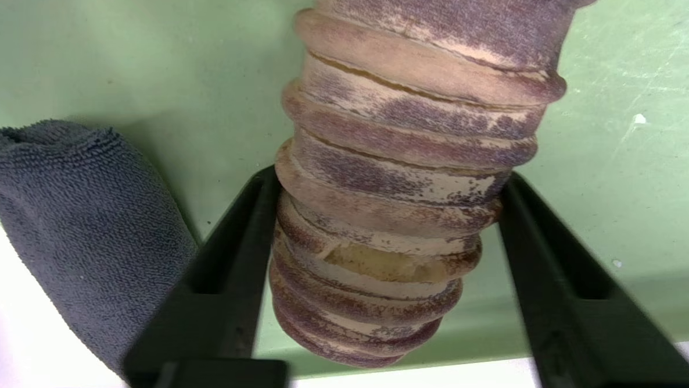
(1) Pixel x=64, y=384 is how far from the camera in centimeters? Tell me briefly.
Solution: From the viewpoint of this photo, pixel x=64, y=384 is 26.3 centimeters away.
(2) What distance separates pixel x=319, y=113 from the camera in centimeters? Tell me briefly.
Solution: Seen from the camera, pixel x=319, y=113 lies at a depth of 8.6 centimeters.
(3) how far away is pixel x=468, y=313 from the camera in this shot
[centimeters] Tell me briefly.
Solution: The estimated depth of pixel x=468, y=313 from the camera is 16.1 centimeters.
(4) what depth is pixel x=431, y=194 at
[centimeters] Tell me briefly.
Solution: The depth of pixel x=431, y=194 is 8.9 centimeters.
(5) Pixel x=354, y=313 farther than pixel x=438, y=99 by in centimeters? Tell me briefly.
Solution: Measured from the camera, pixel x=354, y=313 sits behind pixel x=438, y=99 by 3.4 centimeters.
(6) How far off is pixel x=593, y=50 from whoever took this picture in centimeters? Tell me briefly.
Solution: The camera is separated from pixel x=593, y=50 by 10.8 centimeters.
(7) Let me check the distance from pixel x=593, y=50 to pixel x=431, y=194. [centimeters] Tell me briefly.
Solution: The estimated distance from pixel x=431, y=194 to pixel x=593, y=50 is 6.9 centimeters.
